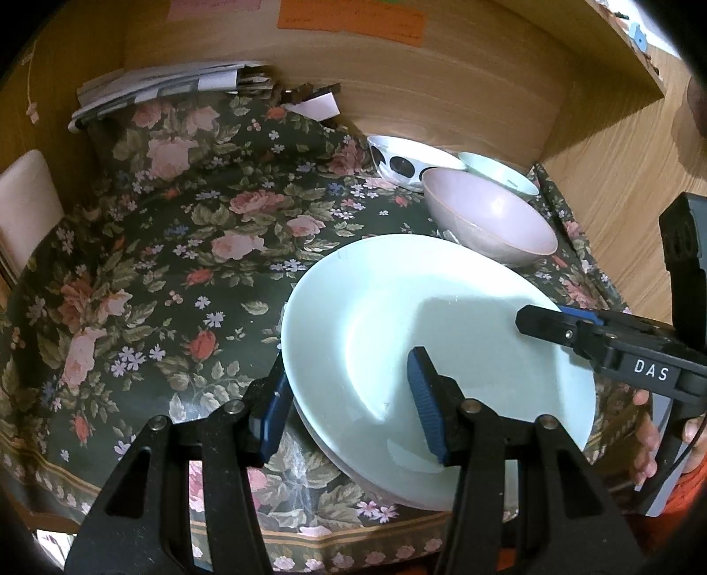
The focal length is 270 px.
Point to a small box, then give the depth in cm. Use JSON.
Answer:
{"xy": [316, 106], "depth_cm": 28.7}

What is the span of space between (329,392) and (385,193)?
266 millimetres

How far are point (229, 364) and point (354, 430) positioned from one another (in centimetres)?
9.1

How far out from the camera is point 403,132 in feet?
1.287

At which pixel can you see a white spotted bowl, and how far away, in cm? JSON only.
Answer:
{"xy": [402, 162], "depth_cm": 29.6}

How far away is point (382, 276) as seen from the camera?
169 mm

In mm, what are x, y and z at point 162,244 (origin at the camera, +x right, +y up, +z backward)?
(-179, 38, -206)

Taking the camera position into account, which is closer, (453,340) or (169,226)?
(453,340)

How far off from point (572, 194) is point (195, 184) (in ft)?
1.959

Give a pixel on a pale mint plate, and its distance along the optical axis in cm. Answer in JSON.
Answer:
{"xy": [398, 319], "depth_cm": 15.2}

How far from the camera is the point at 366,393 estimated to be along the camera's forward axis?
0.118 metres

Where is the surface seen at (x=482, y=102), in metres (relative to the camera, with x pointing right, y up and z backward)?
(0.221, 0.312, -0.348)

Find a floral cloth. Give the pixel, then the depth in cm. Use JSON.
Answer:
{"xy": [177, 248], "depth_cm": 20.7}

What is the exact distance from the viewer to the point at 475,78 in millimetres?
313

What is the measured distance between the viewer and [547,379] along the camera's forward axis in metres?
0.128

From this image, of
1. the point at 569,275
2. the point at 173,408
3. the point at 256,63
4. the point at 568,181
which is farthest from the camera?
the point at 568,181

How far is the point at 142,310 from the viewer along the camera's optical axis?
15.8 centimetres

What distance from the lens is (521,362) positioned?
13.7cm

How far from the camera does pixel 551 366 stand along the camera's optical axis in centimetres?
13.2

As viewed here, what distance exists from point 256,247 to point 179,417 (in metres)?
0.152

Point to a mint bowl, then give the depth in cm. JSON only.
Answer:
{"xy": [499, 170], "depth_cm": 40.4}

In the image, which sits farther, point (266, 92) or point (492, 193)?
point (492, 193)

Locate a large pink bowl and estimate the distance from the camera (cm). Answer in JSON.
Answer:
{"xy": [491, 217], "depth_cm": 29.5}
